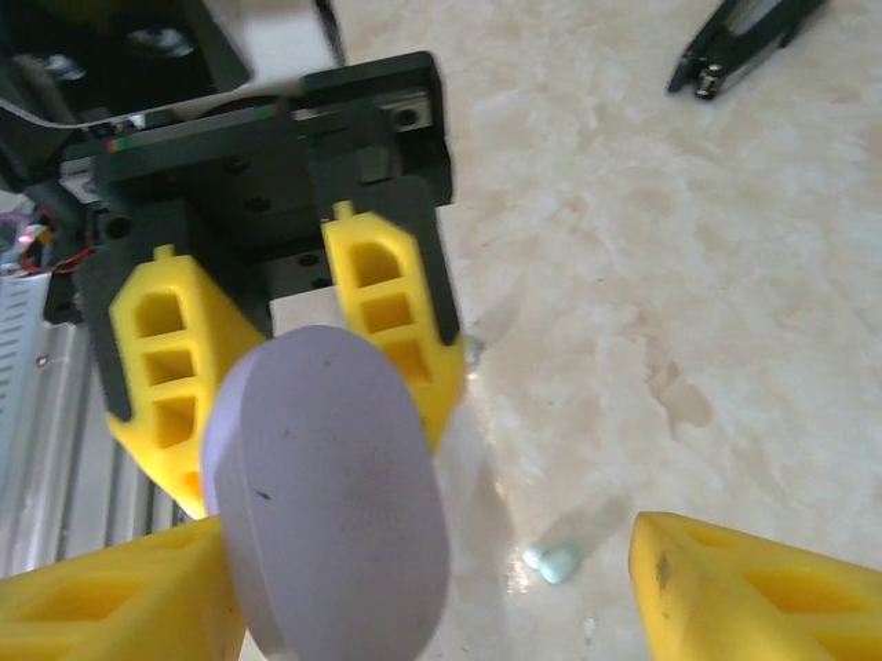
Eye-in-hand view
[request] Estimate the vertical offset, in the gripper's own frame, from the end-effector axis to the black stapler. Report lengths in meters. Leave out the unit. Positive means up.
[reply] 0.10
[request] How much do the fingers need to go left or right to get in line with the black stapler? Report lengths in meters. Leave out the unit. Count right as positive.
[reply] 0.22
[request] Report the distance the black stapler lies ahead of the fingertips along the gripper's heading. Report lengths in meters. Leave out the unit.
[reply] 0.38
